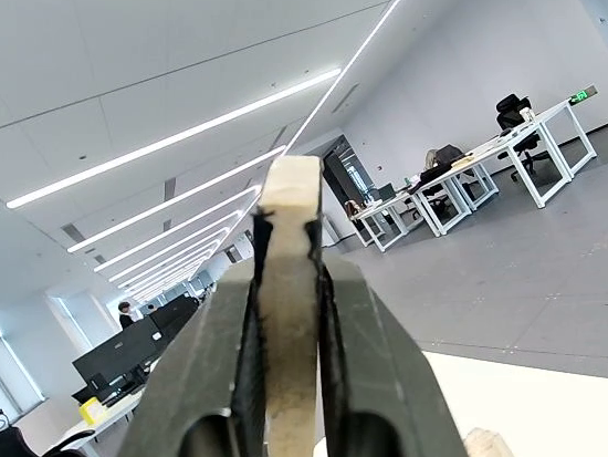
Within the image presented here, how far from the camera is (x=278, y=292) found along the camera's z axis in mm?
73

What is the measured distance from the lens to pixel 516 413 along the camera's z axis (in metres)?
0.473

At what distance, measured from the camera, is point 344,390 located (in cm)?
5.4

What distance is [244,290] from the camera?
0.074 m

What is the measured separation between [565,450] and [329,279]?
19.59 inches

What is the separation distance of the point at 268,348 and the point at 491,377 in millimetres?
622

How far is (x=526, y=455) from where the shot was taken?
16.04 inches

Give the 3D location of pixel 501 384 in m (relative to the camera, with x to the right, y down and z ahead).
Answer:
(0.316, 0.250, 0.535)

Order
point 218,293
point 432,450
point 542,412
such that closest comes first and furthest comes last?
point 432,450 < point 218,293 < point 542,412

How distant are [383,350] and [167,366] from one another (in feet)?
0.128

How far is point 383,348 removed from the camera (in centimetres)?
6.1

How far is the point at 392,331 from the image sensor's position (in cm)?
6.5

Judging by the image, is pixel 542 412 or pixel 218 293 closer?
pixel 218 293

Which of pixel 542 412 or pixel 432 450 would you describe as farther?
pixel 542 412

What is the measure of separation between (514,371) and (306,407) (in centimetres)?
60.3

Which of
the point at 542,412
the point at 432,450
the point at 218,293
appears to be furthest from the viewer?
the point at 542,412

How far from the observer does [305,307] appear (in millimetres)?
74

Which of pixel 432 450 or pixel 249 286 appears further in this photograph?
pixel 249 286

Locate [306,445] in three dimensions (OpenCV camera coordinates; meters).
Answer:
(0.001, 0.059, 0.090)

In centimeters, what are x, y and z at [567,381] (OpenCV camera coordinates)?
(37.3, 21.6, 47.3)

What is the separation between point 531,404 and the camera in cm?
47.2

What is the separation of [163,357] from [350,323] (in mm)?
36
